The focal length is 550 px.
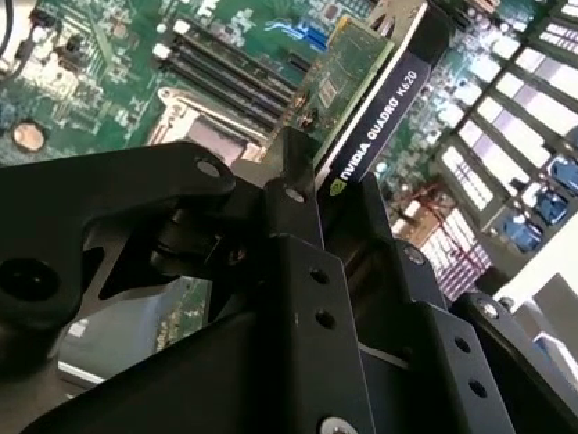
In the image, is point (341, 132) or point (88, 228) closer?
point (88, 228)

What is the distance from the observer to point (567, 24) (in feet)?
1.082

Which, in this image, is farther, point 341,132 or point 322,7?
point 322,7

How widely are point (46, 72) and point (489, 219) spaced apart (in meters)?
0.301

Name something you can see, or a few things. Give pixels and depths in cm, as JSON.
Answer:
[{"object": "gpu", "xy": [370, 101], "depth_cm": 13.0}]

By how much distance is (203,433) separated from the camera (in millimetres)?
67

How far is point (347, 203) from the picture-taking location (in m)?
0.137

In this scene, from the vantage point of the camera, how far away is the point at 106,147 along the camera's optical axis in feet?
1.290

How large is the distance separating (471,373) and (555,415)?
20 mm

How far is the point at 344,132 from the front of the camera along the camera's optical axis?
132mm

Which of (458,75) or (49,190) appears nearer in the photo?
(49,190)

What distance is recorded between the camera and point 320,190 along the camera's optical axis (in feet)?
0.448

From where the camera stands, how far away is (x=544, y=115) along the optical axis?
0.313 meters

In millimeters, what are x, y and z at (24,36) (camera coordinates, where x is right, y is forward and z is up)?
(-173, 356, 118)

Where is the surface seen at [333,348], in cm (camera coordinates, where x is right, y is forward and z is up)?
(0.6, 7.8, -1.9)

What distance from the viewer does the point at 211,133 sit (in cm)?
38.8

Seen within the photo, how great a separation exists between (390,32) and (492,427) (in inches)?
3.83

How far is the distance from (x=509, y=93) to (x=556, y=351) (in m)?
0.241
